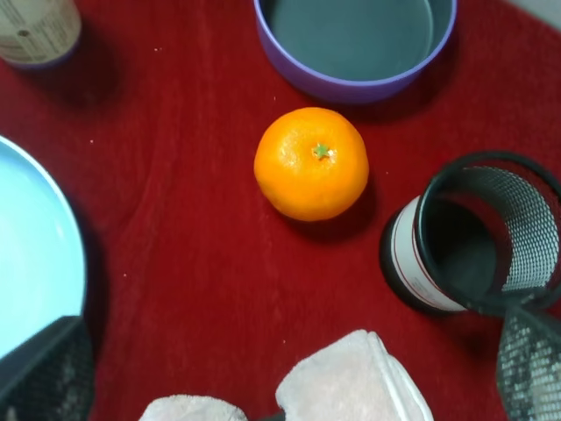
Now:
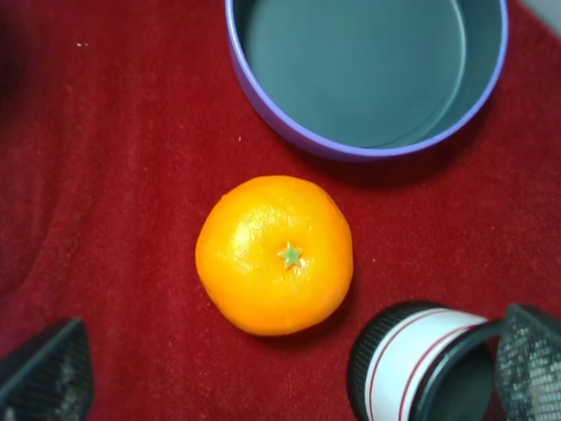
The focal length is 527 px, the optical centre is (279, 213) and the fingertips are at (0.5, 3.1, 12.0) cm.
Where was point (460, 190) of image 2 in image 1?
[446, 116]
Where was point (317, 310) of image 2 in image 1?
[347, 190]
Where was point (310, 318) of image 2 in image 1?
[343, 200]
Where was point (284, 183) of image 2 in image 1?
[310, 110]
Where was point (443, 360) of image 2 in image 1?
[433, 181]
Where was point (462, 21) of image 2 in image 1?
out of view
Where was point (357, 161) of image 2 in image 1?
[363, 101]
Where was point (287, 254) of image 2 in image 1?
[318, 149]
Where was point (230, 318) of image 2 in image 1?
[283, 210]
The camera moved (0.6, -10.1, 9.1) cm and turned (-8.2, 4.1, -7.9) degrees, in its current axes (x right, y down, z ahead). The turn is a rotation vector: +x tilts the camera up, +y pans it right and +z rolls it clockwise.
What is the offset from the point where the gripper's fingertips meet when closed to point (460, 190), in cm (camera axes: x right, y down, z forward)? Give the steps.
In image 1: (446, 116)
Lens distortion: small
Without the rotation = (446, 116) rotated by (8.2, -4.1, 7.9) degrees = (427, 61)
Disparity in y = 61 - 190 = -129 px
Pixels from centre = 61 - 213 = -152 px
Depth = (focal length * move down - pixels from centre * move ahead) / disparity = (527 * (-10.1) - (-152) * 9.1) / (-129) = (-5322.7 - (-1383.2)) / (-129) = -3939.5 / (-129) = 30.5 cm
Right of the camera = (x - centre x) * depth / focal length = (460 - 279) * 30.5 / 527 = 10.5 cm
Down from the camera = (y - centre y) * depth / focal length = (190 - 213) * 30.5 / 527 = -1.3 cm
Offset = (right, down, depth) - fingertips = (10.5, -1.3, 30.5) - (0.5, 3.1, 12.0) = (10.0, -4.4, 18.5) cm
If I closed now, would that point be between the fingertips? no
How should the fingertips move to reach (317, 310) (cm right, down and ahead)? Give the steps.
In image 1: (347, 190)
Lens distortion: small
Without the rotation = (347, 190) rotated by (8.2, -4.1, 7.9) degrees = (318, 121)
Disparity in y = 121 - 310 = -189 px
Pixels from centre = 121 - 213 = -92 px
Depth = (focal length * move down - pixels from centre * move ahead) / disparity = (527 * (-10.1) - (-92) * 9.1) / (-189) = (-5322.7 - (-837.2)) / (-189) = -4485.5 / (-189) = 23.7 cm
Right of the camera = (x - centre x) * depth / focal length = (317 - 279) * 23.7 / 527 = 1.7 cm
Down from the camera = (y - centre y) * depth / focal length = (310 - 213) * 23.7 / 527 = 4.4 cm
Offset = (right, down, depth) - fingertips = (1.7, 4.4, 23.7) - (0.5, 3.1, 12.0) = (1.2, 1.3, 11.7) cm
If I closed now, would that point be between the fingertips? no
